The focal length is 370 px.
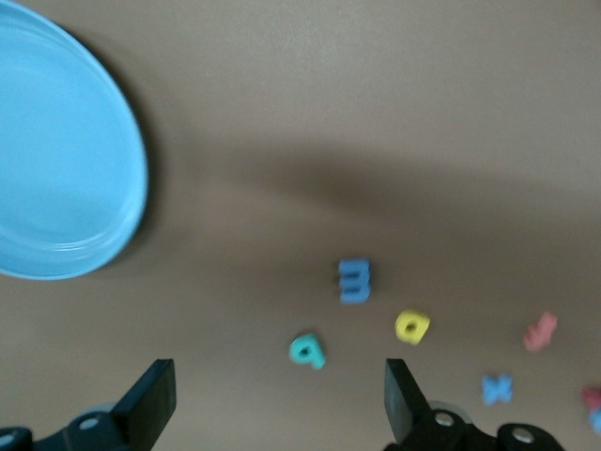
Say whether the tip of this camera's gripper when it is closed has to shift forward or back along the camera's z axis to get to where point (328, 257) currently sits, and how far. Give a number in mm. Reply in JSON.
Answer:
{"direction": "forward", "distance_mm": 137}

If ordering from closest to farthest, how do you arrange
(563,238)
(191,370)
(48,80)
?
(48,80) < (563,238) < (191,370)

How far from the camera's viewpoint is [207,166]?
0.28 metres

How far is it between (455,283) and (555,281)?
0.08 metres

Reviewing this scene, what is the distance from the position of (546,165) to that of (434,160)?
0.272 feet

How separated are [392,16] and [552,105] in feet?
0.42

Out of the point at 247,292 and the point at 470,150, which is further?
the point at 247,292

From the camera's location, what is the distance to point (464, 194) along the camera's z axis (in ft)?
0.91

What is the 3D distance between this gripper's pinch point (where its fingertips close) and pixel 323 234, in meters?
0.14

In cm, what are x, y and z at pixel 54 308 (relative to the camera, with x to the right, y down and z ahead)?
(-22.8, 7.3, 33.1)

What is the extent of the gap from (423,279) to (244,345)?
0.559 feet

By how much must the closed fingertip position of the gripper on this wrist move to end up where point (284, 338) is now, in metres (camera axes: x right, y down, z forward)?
(-0.007, 0.037, 0.167)

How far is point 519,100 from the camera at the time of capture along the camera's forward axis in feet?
0.83

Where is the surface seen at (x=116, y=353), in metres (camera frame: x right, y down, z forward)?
(-0.178, 0.119, 0.345)

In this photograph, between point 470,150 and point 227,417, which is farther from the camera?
point 227,417

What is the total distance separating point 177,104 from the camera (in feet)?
0.87

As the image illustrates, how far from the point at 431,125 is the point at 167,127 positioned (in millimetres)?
194

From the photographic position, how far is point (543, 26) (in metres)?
0.24

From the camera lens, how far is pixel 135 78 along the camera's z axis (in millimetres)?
259

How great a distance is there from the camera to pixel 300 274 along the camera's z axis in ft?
1.01

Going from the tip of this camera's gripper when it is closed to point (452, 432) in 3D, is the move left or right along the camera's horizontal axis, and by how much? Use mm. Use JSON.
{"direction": "right", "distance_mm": 51}

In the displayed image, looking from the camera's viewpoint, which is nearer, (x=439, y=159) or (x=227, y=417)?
(x=439, y=159)

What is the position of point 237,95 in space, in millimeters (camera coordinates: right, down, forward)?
(-48, -96, 260)

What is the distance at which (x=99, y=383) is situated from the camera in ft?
1.18

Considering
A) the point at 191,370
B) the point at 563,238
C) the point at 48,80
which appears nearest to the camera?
the point at 48,80

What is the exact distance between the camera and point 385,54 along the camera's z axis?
0.25 meters

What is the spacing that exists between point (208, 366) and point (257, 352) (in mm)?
51
